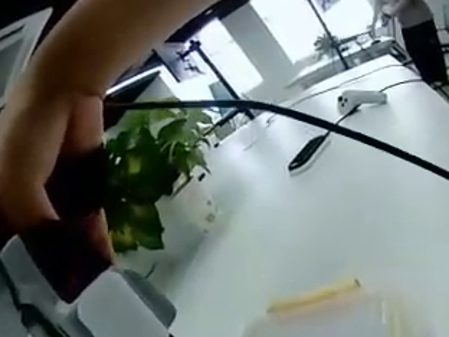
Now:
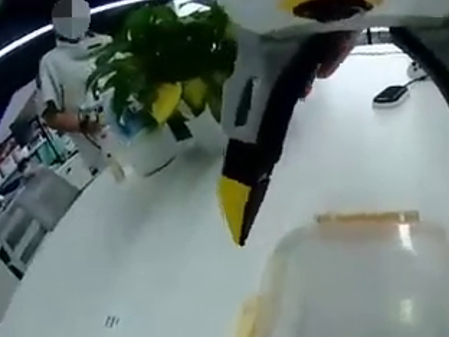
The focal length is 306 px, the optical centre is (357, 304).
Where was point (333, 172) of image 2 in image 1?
[234, 277]
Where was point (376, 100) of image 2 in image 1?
[290, 167]
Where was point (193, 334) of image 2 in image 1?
out of view
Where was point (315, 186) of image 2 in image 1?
[220, 298]
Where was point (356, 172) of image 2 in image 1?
[248, 274]
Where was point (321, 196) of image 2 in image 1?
[220, 309]
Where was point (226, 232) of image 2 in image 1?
out of view
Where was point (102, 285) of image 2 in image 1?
out of view
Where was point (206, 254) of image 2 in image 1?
out of view
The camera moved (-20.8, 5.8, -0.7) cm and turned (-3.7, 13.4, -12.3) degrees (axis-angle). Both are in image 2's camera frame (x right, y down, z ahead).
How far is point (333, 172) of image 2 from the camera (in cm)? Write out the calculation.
Match in image 1: (234, 277)
Lens distortion: too large to triangulate
Depth by eye ≈ 34.6 cm
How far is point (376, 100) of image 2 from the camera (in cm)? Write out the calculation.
Match in image 1: (290, 167)
Lens distortion: too large to triangulate
Depth by eye ≈ 47.2 cm
